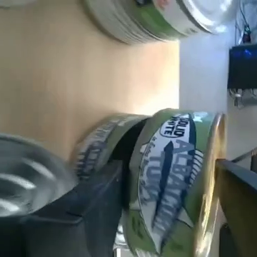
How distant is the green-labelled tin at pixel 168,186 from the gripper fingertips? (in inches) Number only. 0.8
